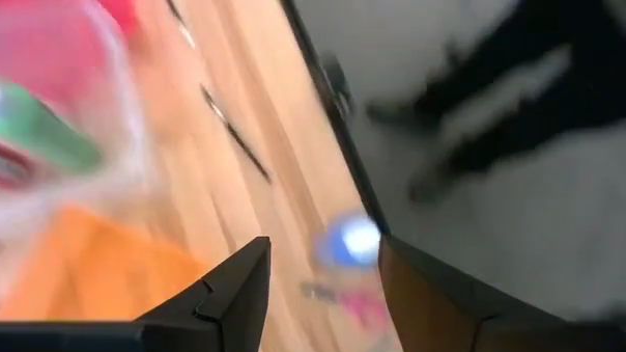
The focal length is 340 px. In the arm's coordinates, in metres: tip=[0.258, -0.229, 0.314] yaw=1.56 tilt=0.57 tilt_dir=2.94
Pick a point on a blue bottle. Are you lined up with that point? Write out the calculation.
Blue bottle: pixel (348, 241)
Spot straight below the gripper: (275, 257)
Gap right in the picture ≈ 0.092 m
Gap up in the picture ≈ 0.019 m
Picture right, in the arm's axes = (cos(yaw), sin(yaw)) = (cos(1.56), sin(1.56)) = (0.011, 1.000)
Picture up, in the arm's axes = (-sin(yaw), cos(yaw)) = (-1.000, 0.011)
Move = gap right × picture right + gap up × picture up = 0.092 × (0.011, 1.000) + 0.019 × (-1.000, 0.011) = (-0.018, 0.092) m
Target = tip + move = (0.258, -0.229) + (-0.018, 0.092) = (0.240, -0.137) m
Distance to move = √((-0.018)² + 0.092²) = 0.094 m
Lined up (within 0.02 m)? 0.094 ≥ 0.02, so no
